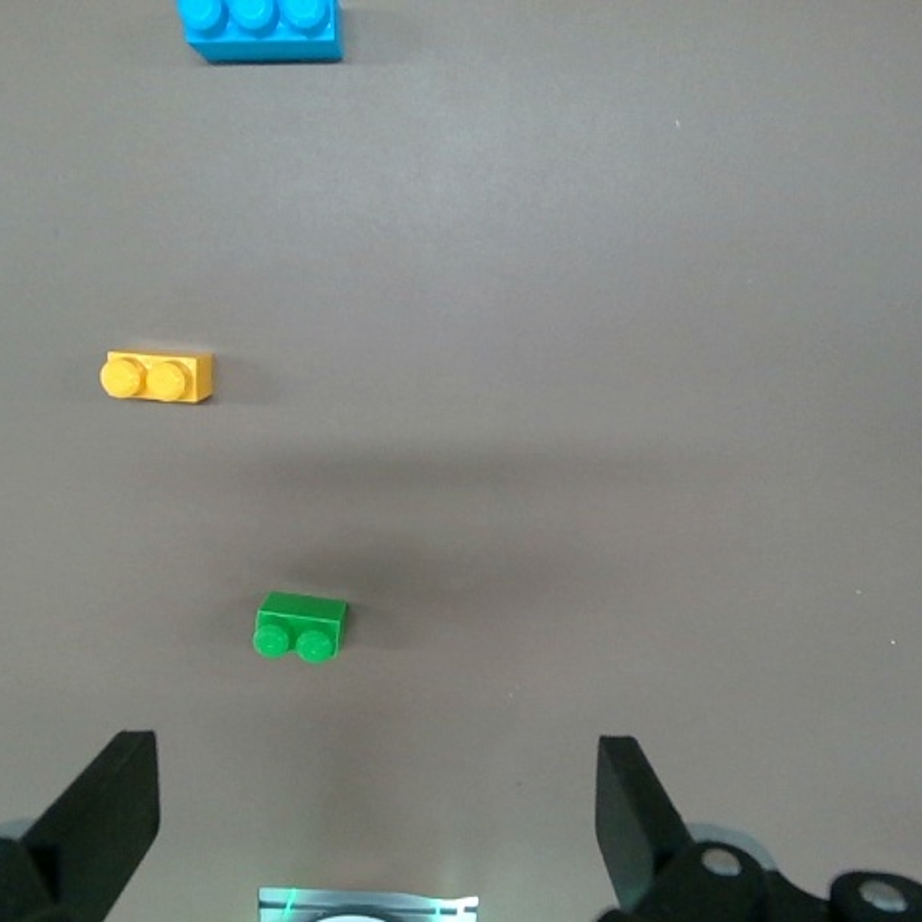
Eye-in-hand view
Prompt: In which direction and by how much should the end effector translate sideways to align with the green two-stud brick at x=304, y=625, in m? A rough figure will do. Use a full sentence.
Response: Compared with the fingertips, the green two-stud brick at x=304, y=625 sits off to the side by 0.08 m left.

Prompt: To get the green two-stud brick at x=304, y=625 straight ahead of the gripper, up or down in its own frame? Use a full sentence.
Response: For pointing at the green two-stud brick at x=304, y=625, the required vertical shift in the gripper frame is down.

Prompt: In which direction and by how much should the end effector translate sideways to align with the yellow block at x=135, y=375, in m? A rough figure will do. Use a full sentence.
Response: Compared with the fingertips, the yellow block at x=135, y=375 sits off to the side by 0.19 m left.

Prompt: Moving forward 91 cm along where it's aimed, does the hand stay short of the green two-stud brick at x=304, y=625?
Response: No

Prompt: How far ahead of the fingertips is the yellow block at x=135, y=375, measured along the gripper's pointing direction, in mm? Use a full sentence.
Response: Looking down the gripper's axis, the fingertips are behind the yellow block at x=135, y=375 by 346 mm.

